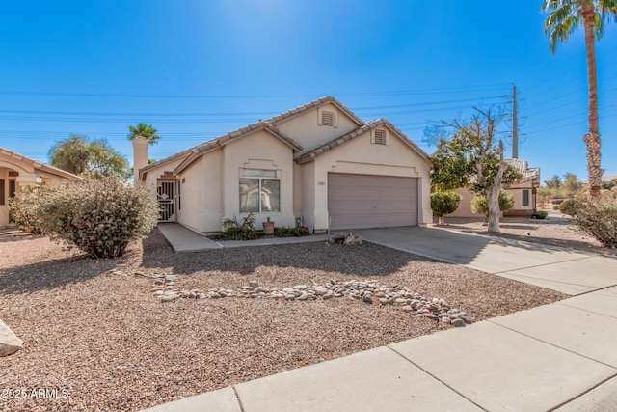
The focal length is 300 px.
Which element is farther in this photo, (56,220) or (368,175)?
(368,175)

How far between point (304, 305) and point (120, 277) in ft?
13.2

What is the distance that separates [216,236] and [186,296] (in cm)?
644

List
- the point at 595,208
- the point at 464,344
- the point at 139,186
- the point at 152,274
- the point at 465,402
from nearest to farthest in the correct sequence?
the point at 465,402
the point at 464,344
the point at 152,274
the point at 139,186
the point at 595,208

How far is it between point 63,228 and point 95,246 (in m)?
0.85

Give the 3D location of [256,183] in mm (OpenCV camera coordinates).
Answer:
(-2090, -899, 12109)

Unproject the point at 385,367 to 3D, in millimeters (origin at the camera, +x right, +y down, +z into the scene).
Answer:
(790, 1661, 3082)

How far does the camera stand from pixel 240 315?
168 inches

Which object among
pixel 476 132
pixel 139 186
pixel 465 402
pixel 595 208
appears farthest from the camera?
pixel 476 132

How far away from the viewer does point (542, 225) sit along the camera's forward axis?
1828 centimetres

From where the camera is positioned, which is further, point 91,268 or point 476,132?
point 476,132

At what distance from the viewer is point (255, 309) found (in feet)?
15.0

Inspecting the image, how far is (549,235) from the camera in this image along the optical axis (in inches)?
520

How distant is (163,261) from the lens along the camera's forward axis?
755 cm

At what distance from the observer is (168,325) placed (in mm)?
3881

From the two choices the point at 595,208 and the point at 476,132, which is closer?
the point at 595,208

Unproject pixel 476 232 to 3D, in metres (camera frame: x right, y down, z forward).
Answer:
(7.90, 1.22, 14.04)

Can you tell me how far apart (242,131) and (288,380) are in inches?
392

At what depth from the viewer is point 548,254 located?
9102mm

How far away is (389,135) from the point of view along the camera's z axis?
14312 millimetres

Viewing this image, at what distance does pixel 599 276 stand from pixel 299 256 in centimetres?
702

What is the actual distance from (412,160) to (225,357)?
1384 cm

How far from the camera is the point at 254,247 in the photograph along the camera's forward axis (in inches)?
369
